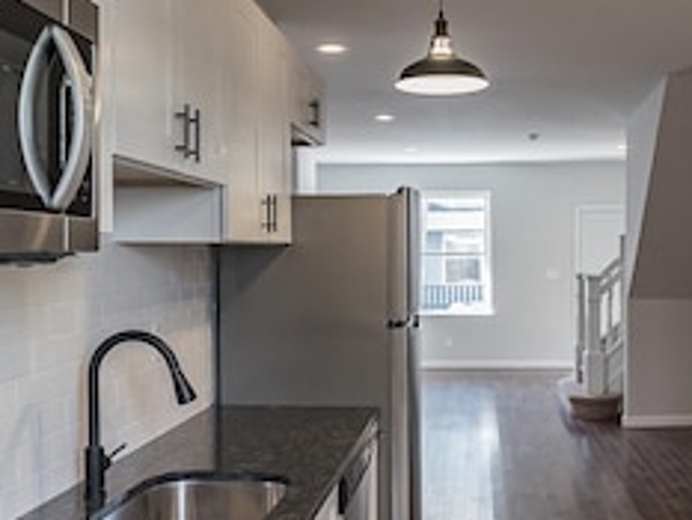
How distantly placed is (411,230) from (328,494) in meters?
1.60

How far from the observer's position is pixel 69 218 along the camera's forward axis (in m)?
1.49

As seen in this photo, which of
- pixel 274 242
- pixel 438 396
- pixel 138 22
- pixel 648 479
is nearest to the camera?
pixel 138 22

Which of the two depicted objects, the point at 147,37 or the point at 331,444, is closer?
the point at 147,37

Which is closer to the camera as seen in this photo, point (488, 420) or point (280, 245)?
point (280, 245)

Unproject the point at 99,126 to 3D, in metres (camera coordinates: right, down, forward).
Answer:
(-0.42, -0.23, 1.65)

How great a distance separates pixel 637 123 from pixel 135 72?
5.95m

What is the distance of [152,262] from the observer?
2.99 metres

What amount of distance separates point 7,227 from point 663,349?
6971 millimetres

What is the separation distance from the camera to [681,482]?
18.6ft

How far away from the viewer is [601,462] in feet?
20.8

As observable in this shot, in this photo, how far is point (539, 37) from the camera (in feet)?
16.8

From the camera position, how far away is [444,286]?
463 inches

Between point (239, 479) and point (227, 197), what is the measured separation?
0.79 metres

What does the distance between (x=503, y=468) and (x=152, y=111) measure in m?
4.86

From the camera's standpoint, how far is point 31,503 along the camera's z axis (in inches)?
83.7

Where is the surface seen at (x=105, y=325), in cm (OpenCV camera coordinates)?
(-65, 18, 261)

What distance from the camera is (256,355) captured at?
11.9ft

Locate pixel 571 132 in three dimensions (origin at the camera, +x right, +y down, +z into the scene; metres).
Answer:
(2.21, -1.24, 8.73)

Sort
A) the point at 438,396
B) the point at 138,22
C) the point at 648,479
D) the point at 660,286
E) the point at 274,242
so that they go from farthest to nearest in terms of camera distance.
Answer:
the point at 438,396 → the point at 660,286 → the point at 648,479 → the point at 274,242 → the point at 138,22

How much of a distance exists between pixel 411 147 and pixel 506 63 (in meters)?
4.32

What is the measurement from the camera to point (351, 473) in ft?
9.08

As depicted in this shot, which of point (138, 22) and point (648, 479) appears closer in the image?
point (138, 22)
